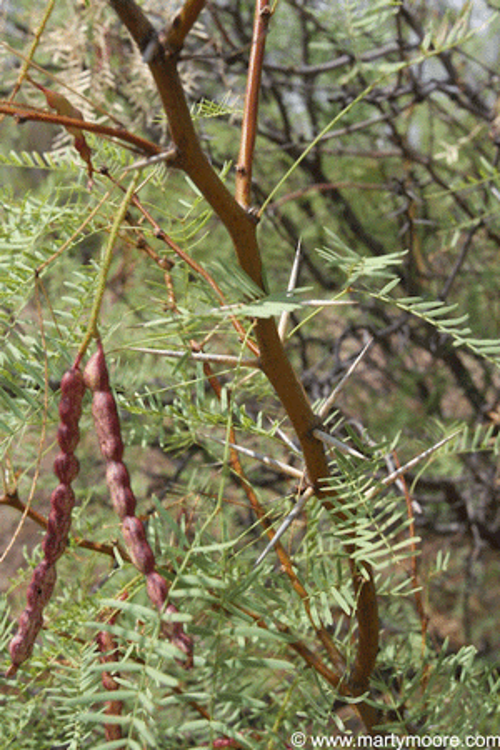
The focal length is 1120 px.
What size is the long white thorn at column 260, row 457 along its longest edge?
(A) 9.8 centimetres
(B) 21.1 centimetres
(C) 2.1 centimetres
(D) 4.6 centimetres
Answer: D
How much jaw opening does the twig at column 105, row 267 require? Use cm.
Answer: 0.3 centimetres
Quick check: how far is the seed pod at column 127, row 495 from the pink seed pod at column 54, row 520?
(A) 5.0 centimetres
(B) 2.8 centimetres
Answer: B
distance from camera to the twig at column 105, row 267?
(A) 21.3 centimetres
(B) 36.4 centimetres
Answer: B
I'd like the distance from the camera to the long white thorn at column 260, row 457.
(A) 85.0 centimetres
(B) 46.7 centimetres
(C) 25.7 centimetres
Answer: B
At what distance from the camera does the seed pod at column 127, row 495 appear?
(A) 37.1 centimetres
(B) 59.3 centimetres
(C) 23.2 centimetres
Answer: A
